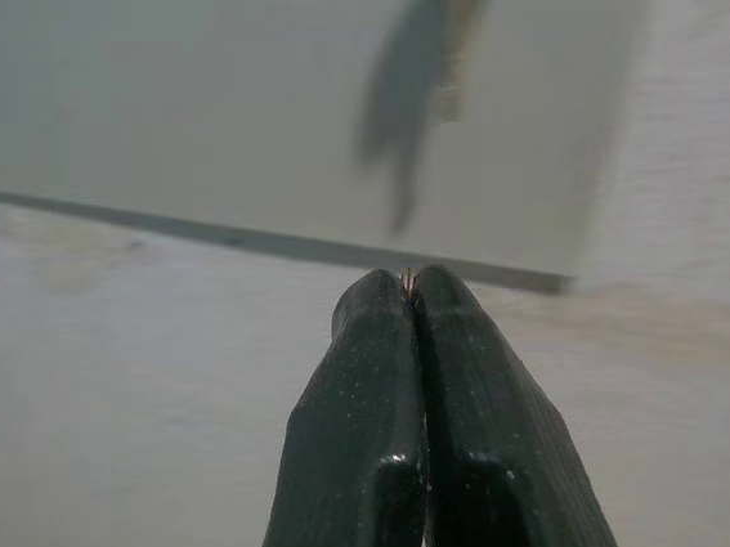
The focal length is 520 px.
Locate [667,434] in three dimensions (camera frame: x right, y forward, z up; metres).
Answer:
(0.121, 0.211, -0.065)

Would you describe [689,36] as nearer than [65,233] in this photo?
Yes

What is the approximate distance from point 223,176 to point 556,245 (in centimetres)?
13.0

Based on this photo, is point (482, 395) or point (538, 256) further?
point (538, 256)

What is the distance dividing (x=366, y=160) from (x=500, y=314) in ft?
0.260

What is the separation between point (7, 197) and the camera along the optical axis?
239mm

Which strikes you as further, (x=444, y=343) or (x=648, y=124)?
(x=648, y=124)

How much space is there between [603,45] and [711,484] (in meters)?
0.180

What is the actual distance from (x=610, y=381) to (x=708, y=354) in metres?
0.035

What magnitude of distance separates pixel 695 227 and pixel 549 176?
0.170 ft

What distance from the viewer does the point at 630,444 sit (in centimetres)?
21.7

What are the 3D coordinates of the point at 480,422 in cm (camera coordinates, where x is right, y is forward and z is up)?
(1.3, 6.1, -1.7)

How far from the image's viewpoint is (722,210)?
0.565ft

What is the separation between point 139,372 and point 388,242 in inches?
6.04

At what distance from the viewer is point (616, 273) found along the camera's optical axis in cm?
18.9

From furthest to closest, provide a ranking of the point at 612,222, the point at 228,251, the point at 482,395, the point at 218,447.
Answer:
the point at 218,447, the point at 228,251, the point at 612,222, the point at 482,395

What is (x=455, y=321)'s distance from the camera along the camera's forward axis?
75 millimetres

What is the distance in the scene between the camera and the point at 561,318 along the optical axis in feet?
0.658

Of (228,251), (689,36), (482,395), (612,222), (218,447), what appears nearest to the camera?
(482,395)

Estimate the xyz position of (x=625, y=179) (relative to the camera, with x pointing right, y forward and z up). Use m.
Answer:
(0.087, 0.174, 0.031)

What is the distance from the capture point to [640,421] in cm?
21.2

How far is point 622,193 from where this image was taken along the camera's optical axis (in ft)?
0.578

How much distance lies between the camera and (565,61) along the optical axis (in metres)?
0.161
